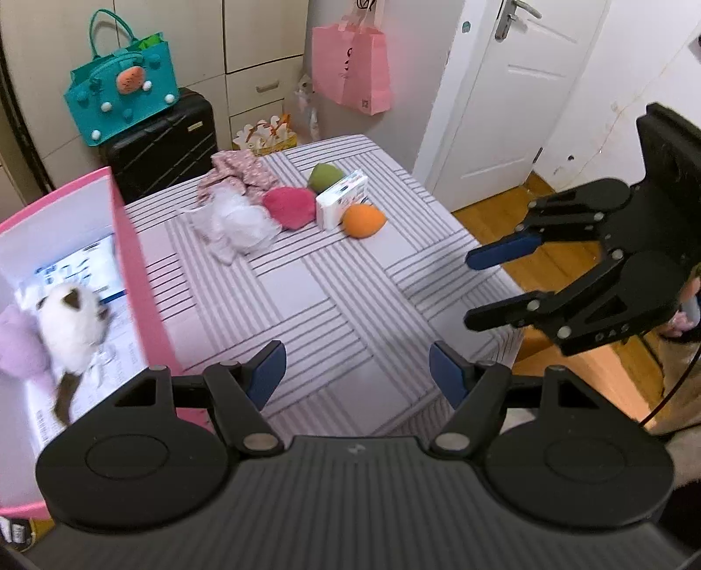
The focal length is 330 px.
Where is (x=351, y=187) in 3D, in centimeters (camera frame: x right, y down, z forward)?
(-0.4, -9.9, 38.0)

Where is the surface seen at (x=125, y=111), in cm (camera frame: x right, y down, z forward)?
(-59.6, -41.8, 62.3)

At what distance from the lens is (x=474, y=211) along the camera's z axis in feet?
4.774

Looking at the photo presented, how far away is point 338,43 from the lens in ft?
2.800

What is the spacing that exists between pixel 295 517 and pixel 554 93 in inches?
62.63

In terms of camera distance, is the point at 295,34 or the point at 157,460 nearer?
the point at 157,460

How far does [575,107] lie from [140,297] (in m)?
1.799

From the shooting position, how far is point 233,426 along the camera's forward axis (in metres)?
0.065

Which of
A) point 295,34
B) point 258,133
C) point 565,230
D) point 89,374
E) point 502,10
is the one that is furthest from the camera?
point 258,133

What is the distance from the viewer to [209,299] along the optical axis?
1.033 feet

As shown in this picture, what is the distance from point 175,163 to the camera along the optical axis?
2.714 ft

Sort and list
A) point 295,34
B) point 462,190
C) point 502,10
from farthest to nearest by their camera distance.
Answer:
point 462,190 → point 295,34 → point 502,10

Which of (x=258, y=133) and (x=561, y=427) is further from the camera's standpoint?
(x=258, y=133)

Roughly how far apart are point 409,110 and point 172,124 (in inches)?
26.99

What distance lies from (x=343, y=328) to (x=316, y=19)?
1.185m

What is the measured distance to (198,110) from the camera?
77.7 centimetres

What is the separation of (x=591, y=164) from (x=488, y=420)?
178.7 centimetres

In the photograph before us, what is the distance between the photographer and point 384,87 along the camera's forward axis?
0.869 m

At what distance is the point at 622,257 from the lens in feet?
0.471

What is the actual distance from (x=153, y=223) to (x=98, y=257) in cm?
8.6

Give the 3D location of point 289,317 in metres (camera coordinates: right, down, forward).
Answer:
(-0.064, 0.045, 0.319)

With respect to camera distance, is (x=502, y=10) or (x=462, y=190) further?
(x=462, y=190)

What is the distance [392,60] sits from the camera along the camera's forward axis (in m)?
0.815
